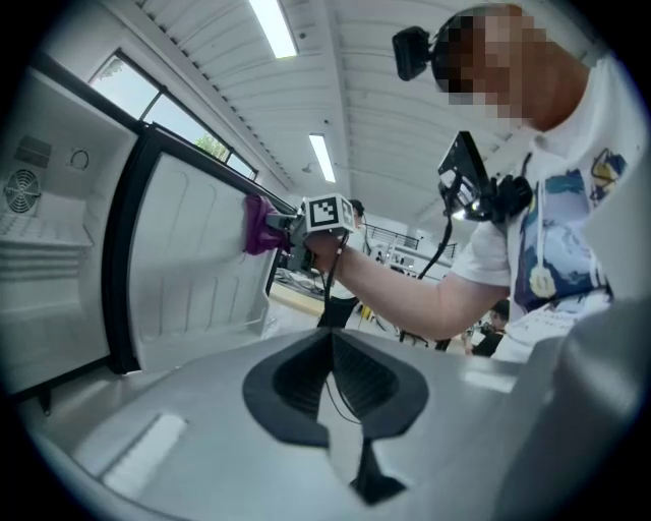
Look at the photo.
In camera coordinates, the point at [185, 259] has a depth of 0.21 meters.
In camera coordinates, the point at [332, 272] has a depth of 0.28 meters.
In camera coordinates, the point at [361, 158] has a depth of 2.21 meters.
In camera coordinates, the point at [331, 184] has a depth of 3.46 meters.
